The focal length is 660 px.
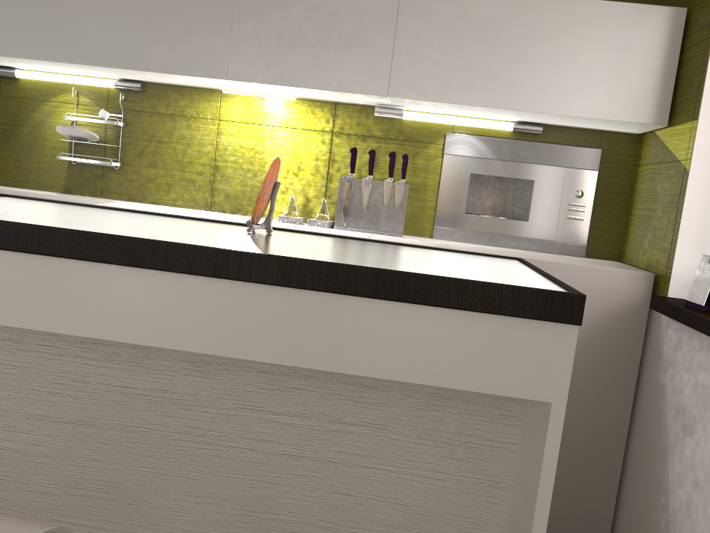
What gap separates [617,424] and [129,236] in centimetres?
203

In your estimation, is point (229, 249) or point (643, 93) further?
point (643, 93)

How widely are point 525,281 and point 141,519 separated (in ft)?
3.24

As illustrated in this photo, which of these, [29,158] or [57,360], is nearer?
[57,360]

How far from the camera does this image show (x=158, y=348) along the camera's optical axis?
1427 mm

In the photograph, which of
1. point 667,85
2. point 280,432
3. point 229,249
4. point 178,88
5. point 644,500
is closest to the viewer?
point 229,249

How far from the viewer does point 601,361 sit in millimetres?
2493

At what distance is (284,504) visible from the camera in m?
1.44

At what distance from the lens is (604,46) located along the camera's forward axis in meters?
2.49

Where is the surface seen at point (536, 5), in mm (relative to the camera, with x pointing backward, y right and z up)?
(-2498, 682, 979)

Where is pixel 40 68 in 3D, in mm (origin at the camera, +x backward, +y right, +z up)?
(-2936, -1401, 882)

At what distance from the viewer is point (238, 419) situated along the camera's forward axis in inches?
56.3

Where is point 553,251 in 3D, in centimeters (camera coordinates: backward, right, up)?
(-290, 86, 6)

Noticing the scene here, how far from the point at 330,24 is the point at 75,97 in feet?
4.19

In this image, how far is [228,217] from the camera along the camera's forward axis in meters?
2.77

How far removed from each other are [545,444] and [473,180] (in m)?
1.87

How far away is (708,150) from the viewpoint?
7.52ft

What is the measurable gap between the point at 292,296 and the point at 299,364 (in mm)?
124

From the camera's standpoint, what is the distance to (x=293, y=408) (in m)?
1.42

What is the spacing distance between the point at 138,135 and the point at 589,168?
2004 millimetres

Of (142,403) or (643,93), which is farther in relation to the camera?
(643,93)

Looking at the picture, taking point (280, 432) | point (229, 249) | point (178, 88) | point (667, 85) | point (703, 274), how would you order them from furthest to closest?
point (178, 88)
point (667, 85)
point (703, 274)
point (280, 432)
point (229, 249)

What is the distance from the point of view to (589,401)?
99.0 inches
